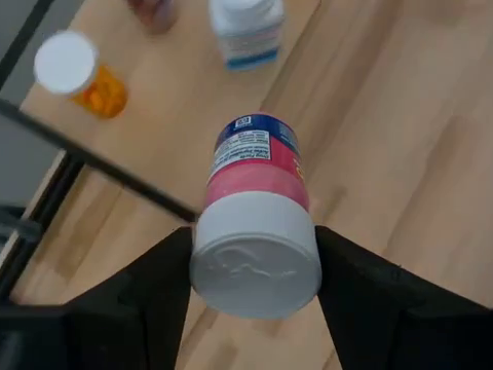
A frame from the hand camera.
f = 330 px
Q1. What depth would a depth sensor at the camera report for the white cap seen at (x=256, y=265) (centimeters)? Number only.
A1. 8.9

Q2. How wide do my fingers need to spread to hold the white cap seen at (x=256, y=265) (centimeters)? Number only.
A2. 3.3

Q3. Range to the white bottle seen at (x=247, y=20) (centimeters)? Number only.
A3. 21.4

Q4. How much distance lies between the white bottle seen at (x=247, y=20) and the white cap seen at (x=256, y=265), point to point (centimeters)? Number only.
A4. 18.0

